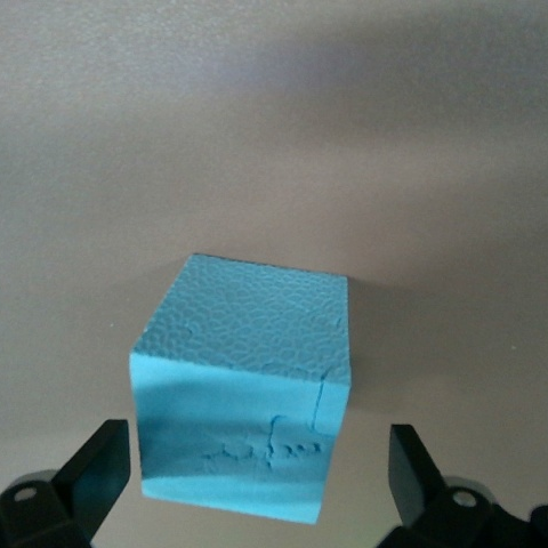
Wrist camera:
(1) I want to know the distance between the gripper fingertips and the light blue block at (x=240, y=360). I need it in cm. A rough figure will do.
Solution: The light blue block at (x=240, y=360) lies roughly 6 cm from the fingertips.
